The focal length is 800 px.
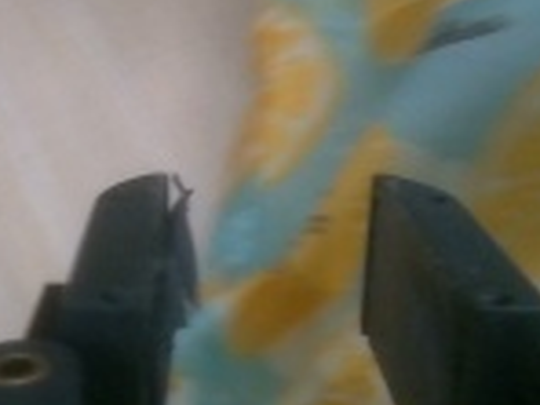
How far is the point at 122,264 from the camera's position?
0.081 meters

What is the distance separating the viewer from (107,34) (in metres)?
0.205

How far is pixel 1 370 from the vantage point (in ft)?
0.221

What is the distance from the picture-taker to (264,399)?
15.7cm

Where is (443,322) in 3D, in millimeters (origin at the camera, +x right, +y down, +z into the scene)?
(17, 12, 80)

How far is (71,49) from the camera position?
20.2cm

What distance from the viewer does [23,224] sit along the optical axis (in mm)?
177

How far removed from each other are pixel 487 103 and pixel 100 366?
0.351ft

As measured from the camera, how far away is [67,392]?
0.064 m

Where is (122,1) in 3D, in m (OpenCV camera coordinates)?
(-0.040, -0.054, 0.211)

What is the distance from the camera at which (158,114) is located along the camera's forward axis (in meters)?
0.194

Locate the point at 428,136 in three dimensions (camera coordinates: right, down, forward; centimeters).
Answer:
(3.1, -1.3, 16.0)

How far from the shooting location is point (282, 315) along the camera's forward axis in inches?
6.36

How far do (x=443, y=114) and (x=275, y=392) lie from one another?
64mm

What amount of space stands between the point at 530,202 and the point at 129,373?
100 millimetres
